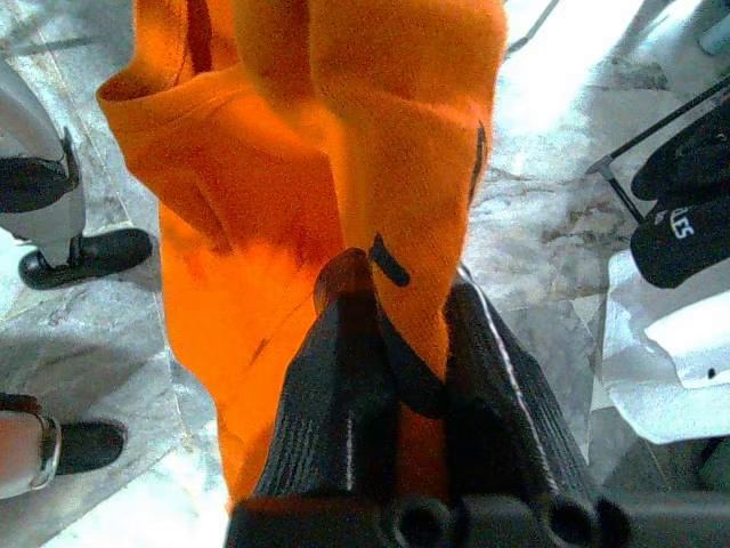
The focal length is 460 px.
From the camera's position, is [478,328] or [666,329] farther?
[666,329]

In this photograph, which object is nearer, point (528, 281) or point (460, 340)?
point (460, 340)

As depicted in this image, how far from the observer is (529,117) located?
1105mm

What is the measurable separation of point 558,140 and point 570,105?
0.406 ft

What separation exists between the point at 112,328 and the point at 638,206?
115.4 cm

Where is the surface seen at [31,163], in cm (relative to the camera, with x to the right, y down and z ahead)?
(-28.1, -8.7, 38.4)

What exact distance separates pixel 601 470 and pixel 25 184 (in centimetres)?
102.6

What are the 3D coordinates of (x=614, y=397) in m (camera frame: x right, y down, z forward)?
(0.475, 0.250, 0.886)

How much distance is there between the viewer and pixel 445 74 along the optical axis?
6.1 cm

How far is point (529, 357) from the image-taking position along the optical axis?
6.5 cm

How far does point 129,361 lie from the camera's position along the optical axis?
70.5cm

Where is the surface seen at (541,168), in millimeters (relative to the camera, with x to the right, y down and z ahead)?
(403, -230, 1071)

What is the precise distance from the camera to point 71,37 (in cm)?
82.0

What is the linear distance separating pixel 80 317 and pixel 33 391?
116mm

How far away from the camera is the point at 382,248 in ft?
0.203

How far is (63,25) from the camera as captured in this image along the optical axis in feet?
2.694

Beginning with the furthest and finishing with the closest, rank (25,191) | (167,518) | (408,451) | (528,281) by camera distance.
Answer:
(528,281) > (167,518) > (25,191) > (408,451)

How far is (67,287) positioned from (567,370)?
3.013 feet

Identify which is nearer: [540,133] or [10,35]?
[10,35]

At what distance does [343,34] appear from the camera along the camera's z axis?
62 millimetres

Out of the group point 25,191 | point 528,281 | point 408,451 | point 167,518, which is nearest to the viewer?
point 408,451

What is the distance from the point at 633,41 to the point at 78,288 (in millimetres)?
1502

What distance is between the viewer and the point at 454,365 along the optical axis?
6.2cm
